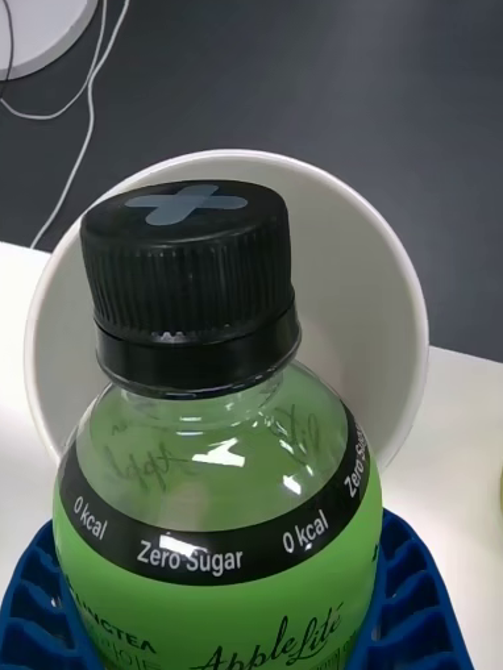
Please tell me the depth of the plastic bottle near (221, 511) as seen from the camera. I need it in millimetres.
89 mm.
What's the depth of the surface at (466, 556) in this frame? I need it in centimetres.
43.0 cm.
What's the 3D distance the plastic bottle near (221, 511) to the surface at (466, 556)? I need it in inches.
16.4 in.
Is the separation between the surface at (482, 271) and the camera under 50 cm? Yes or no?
No.
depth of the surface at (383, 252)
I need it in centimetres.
27.1 cm.
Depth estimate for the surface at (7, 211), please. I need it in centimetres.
137.8 cm.
